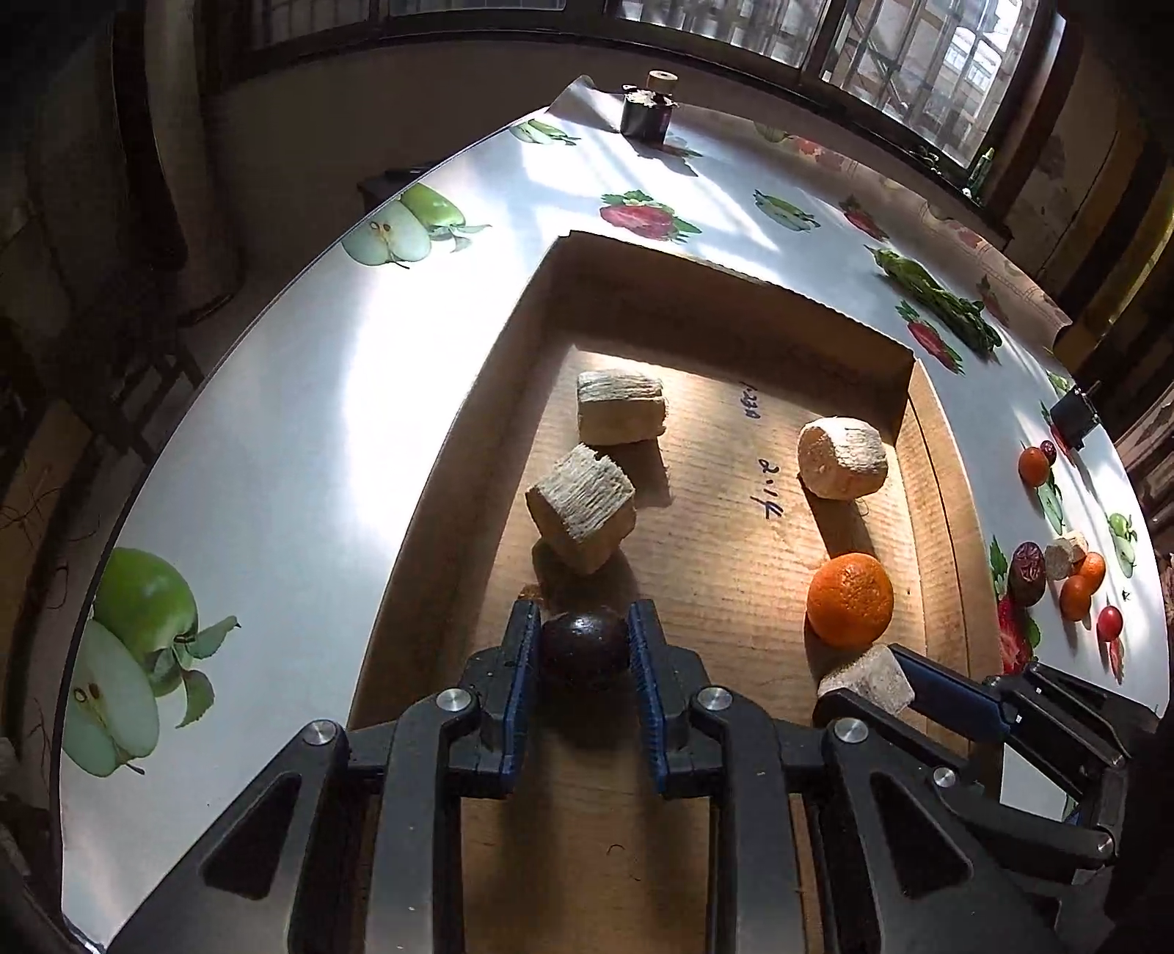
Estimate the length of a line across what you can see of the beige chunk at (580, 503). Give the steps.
Physical span ~ 2.9 cm
Edge pixels: (550, 471), (619, 543)
Apparent span = sqrt((619 - 550)**2 + (543 - 471)**2) = 100 px
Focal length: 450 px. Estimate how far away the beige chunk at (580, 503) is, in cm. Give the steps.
Depth = focal length * physical span / apparent span = 450 * 2.9 / 100 = 13.1 cm
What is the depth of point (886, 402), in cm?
21.1
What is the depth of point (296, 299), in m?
0.157
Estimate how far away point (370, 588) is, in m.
0.130
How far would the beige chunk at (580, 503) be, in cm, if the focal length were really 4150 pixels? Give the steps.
Depth = focal length * physical span / apparent span = 4150 * 2.9 / 100 = 120.3 cm
